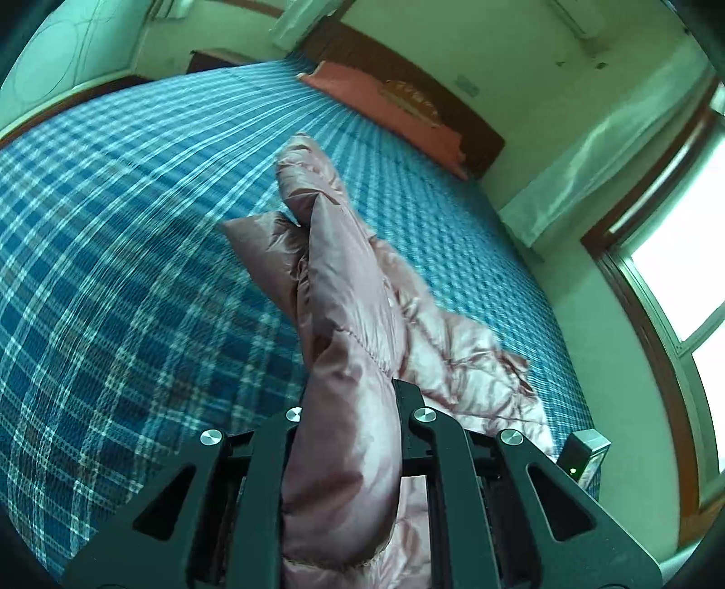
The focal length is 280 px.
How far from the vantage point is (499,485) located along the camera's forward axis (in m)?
0.055

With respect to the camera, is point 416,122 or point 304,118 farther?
point 416,122

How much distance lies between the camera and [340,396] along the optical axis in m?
0.072

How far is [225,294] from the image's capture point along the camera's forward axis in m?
0.231

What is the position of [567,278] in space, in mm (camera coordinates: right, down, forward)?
(871, -65, 952)

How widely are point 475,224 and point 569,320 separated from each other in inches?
21.67

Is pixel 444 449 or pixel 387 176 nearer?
pixel 444 449

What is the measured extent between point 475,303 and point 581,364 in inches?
26.27

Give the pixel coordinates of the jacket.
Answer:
(345,317)

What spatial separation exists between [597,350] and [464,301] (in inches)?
28.34

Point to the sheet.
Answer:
(113, 272)

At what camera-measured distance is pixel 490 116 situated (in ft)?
5.093

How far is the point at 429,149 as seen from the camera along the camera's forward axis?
49.73 inches

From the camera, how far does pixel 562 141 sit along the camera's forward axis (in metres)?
1.200

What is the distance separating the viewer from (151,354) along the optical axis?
15.9 centimetres

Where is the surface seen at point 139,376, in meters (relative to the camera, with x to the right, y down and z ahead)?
(-0.159, 0.059, 0.145)

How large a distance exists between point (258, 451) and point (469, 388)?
30.5 centimetres

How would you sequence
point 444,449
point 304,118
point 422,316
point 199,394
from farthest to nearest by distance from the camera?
point 304,118 → point 422,316 → point 199,394 → point 444,449

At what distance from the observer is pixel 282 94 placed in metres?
0.695
